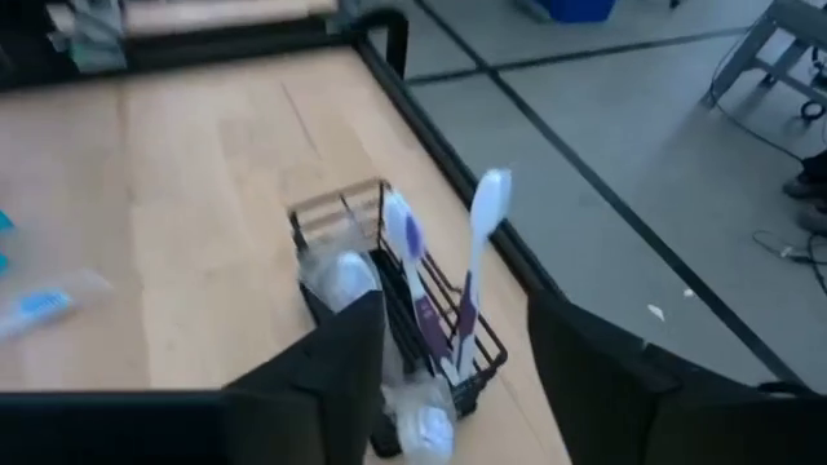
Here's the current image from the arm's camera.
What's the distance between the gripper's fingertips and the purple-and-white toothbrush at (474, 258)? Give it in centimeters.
Approx. 10.4 centimeters
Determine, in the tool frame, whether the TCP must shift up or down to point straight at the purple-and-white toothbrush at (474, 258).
Down
